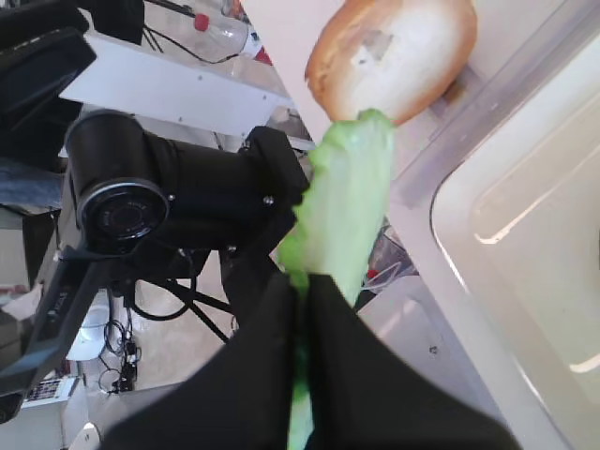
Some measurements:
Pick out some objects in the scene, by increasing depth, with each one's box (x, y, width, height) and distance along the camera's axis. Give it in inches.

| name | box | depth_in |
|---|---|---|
| beige plastic tray | [432, 37, 168, 413] | 9.8 |
| bread bun | [306, 0, 171, 125] | 9.9 |
| clear plastic bottle | [194, 14, 68, 48] | 38.3 |

